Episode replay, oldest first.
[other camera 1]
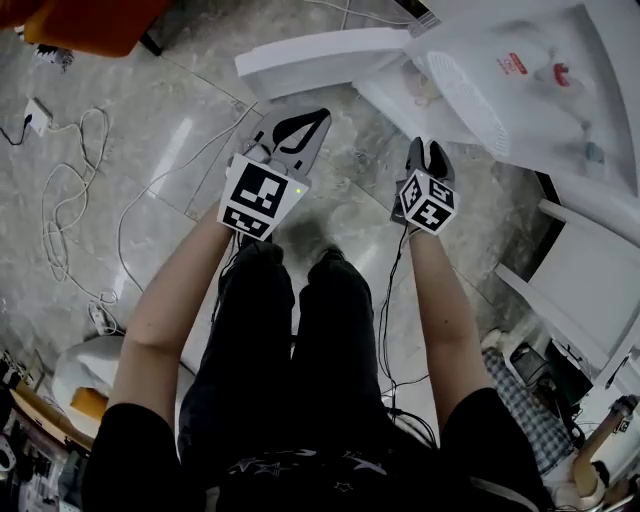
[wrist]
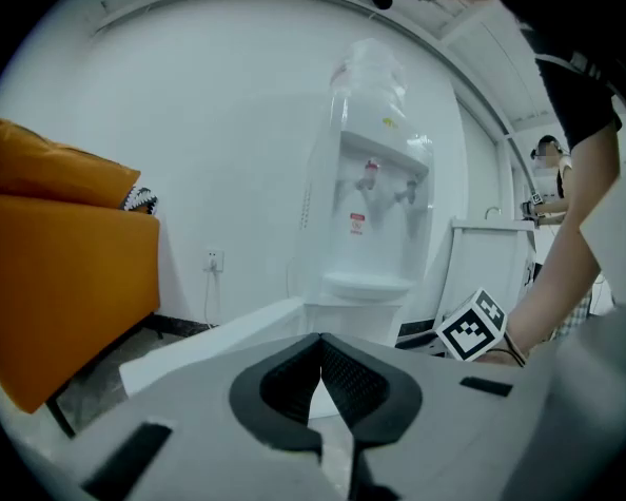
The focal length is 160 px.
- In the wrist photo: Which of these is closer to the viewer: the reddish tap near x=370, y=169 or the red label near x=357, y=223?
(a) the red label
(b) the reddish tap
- b
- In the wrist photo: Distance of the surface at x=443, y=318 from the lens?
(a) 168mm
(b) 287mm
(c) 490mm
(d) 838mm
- d
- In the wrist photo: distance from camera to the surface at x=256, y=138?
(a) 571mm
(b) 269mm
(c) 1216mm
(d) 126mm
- a
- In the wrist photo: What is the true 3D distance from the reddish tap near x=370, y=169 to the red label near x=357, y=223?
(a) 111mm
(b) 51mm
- a
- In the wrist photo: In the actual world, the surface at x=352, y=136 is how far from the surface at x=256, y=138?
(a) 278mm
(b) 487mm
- b
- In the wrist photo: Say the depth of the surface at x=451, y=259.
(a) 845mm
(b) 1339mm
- a
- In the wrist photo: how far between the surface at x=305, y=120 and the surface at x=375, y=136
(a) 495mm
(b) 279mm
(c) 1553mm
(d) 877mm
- a
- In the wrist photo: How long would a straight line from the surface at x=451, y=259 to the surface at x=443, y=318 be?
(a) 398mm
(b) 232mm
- a
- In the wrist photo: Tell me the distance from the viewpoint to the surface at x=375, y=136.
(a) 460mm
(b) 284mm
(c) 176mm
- b
